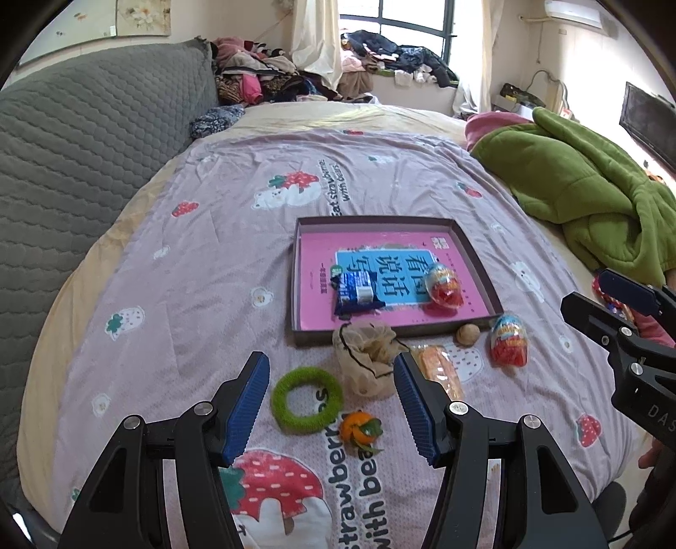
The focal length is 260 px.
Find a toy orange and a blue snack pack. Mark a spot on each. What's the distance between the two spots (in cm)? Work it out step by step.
Toy orange: pixel (360, 429), depth: about 23.2 cm
Blue snack pack: pixel (355, 286), depth: about 35.1 cm
Gap in the image plane: about 14.3 cm
Depth gap = 35.1 - 23.2 = 11.9 cm
Distance = sqrt(gap in the image plane^2 + depth gap^2) = sqrt(14.3^2 + 11.9^2) = 18.6 cm
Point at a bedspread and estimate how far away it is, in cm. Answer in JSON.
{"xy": [195, 294], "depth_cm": 35.6}
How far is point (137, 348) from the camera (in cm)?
28.8
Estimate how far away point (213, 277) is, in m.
0.379
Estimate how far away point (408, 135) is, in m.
0.847
